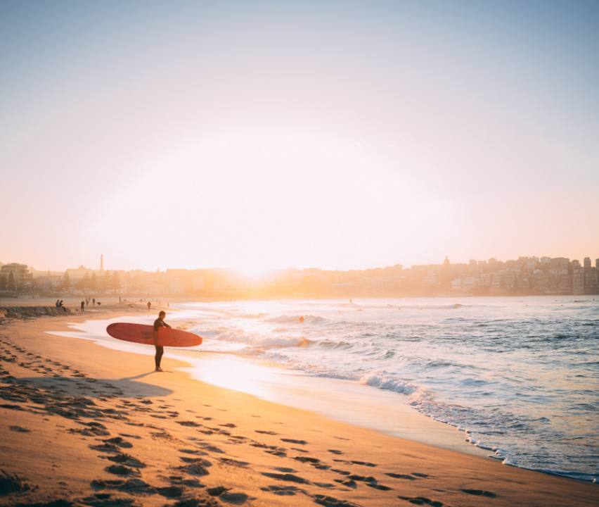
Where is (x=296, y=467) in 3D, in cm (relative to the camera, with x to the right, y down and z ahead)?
(-4, 244, 464)

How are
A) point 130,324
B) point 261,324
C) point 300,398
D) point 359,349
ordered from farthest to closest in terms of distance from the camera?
point 261,324 > point 359,349 > point 130,324 > point 300,398

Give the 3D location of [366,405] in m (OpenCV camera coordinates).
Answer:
(1.58, 3.59, 9.62)

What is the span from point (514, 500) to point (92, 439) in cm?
468

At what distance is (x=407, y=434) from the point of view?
7.45 m

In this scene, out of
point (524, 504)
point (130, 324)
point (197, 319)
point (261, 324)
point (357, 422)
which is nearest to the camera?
point (524, 504)

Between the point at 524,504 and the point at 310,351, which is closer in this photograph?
the point at 524,504

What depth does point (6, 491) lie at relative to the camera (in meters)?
2.84

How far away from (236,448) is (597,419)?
7576mm

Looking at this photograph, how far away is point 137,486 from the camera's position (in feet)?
11.1

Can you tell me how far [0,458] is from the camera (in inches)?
131

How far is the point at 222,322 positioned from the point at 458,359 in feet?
104

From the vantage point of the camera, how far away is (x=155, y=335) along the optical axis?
42.0 feet

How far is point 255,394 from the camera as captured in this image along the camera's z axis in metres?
10.2

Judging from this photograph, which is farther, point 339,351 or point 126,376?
point 339,351

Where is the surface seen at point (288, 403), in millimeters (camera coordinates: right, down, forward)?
(-253, 3475, 9484)

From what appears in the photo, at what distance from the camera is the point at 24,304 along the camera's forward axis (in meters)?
60.9

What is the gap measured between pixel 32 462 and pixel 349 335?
24.5 metres

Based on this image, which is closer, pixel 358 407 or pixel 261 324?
pixel 358 407

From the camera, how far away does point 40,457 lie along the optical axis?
356cm

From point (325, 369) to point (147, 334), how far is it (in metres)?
6.60

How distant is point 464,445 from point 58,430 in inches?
239

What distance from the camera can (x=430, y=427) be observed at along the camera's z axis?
26.1 ft
